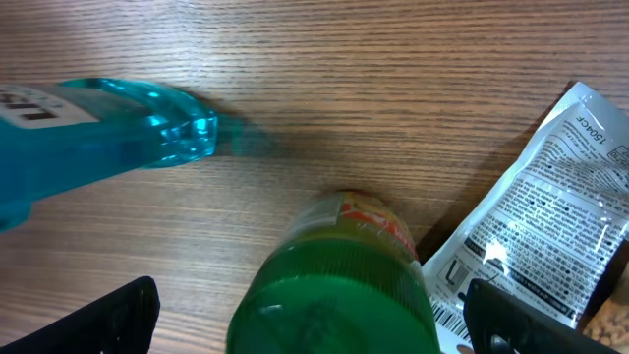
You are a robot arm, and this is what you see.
Q1. need to line up on the blue bottle at (90, 128), how much each way
Report lengths in centimeters. Leave out the unit. Count right and down as positive.
A1. (-6.8, -4.4)

Q2. How far must I translate sideways so my jaws align with the green jar at (335, 300) (centimeters)? Leave out the unit. Count right as positive.
A2. 0.7

Q3. Tell me how far into the scene the blue bottle at (90, 128) sits, measured from the camera. Report lengths in centimeters. Leave out the unit.
A3. 9.7

